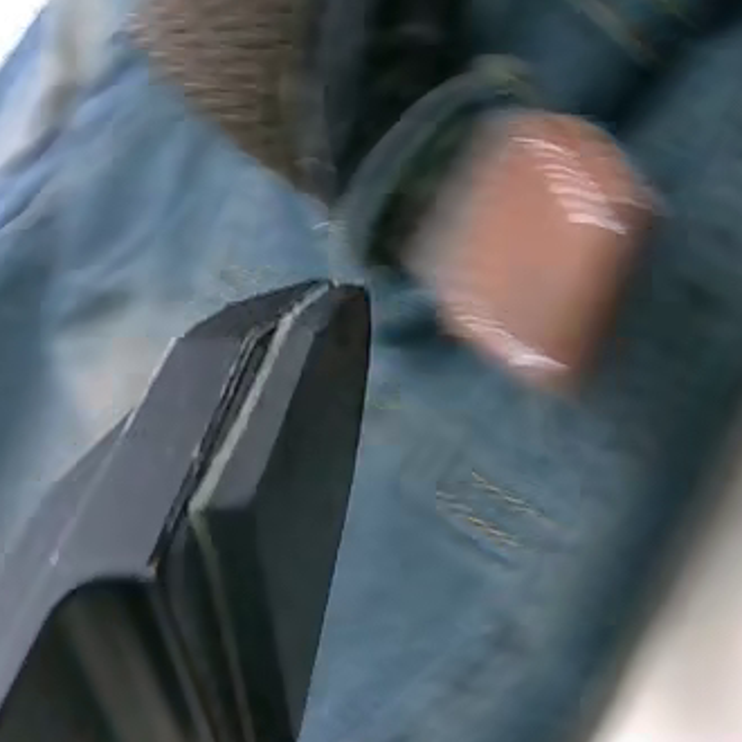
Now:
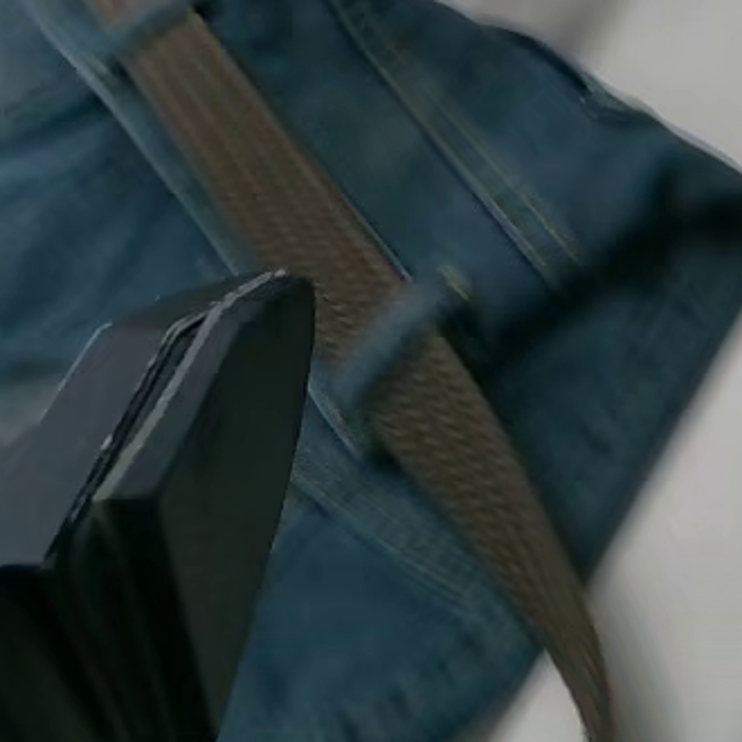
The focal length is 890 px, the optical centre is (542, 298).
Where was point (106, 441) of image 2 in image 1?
on the gripper
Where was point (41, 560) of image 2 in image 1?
on the gripper
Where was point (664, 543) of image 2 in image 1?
out of view
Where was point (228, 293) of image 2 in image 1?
on the gripper
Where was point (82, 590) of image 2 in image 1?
on the gripper
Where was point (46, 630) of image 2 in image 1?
on the gripper
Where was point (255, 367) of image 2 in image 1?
on the gripper
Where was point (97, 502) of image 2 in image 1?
on the gripper
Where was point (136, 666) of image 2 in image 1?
on the gripper
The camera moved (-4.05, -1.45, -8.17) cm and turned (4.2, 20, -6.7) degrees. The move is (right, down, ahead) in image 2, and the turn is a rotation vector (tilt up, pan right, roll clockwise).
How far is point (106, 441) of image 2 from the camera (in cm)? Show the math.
In image 1: it moves with the camera, so can't triangulate
Estimated depth: about 6.2 cm
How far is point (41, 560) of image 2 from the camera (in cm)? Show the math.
In image 1: it moves with the camera, so can't triangulate
Estimated depth: about 5.4 cm
